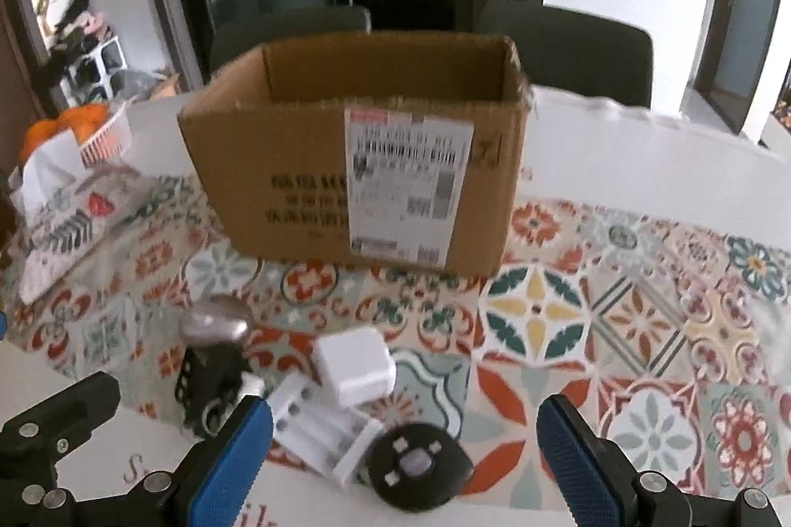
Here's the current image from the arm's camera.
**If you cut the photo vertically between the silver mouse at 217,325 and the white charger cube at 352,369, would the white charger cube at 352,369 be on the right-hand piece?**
yes

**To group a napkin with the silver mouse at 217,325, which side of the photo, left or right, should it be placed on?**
left

